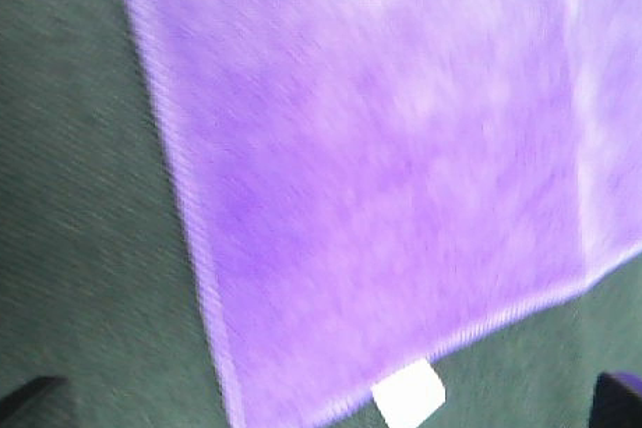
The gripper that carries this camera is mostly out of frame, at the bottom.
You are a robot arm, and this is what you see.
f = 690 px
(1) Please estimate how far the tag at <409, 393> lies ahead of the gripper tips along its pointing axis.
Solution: The axial distance from the jaws to the tag at <409, 393> is 11.3cm.
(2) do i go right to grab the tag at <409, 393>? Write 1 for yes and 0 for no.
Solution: 1
